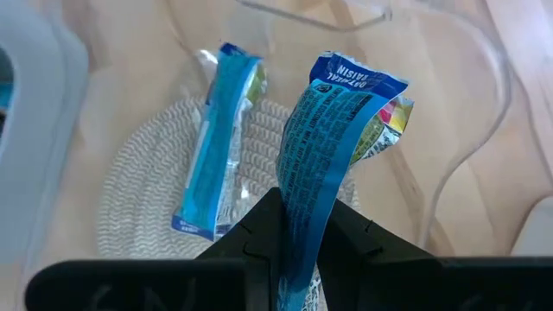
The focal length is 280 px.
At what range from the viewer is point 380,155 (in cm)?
21.2

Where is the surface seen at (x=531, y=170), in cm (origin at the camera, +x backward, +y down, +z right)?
(-21.1, 1.2, 19.4)

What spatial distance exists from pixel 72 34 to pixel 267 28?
14.0cm

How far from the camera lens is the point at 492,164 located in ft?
0.695

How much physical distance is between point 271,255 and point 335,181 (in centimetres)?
2.7

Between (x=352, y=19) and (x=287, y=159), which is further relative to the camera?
(x=352, y=19)

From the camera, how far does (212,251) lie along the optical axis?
6.1cm

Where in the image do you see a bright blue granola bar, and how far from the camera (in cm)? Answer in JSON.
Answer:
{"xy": [333, 130], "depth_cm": 7.8}

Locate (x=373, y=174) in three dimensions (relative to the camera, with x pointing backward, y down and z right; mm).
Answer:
(-212, 14, 74)

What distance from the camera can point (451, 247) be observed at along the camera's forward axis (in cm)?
21.4

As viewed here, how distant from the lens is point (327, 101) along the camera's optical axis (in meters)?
0.085

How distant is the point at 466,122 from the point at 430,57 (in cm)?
5.6

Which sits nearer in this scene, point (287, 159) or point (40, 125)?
point (287, 159)

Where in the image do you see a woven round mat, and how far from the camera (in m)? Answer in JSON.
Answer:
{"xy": [137, 173], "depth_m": 0.208}

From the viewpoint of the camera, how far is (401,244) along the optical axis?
63 millimetres

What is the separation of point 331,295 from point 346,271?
17mm

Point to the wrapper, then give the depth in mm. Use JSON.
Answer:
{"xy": [301, 215], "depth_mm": 80}

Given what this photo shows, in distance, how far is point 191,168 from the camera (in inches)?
7.08

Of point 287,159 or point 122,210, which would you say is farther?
point 122,210

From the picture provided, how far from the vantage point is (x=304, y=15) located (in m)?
0.206
